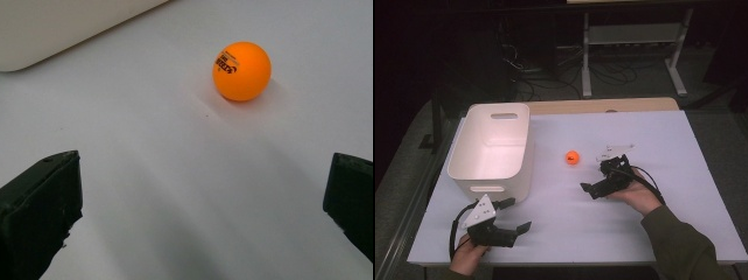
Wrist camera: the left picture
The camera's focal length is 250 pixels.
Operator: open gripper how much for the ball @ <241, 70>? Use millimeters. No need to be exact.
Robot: 38 mm
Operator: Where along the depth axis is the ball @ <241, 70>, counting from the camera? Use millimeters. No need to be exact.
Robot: 161 mm
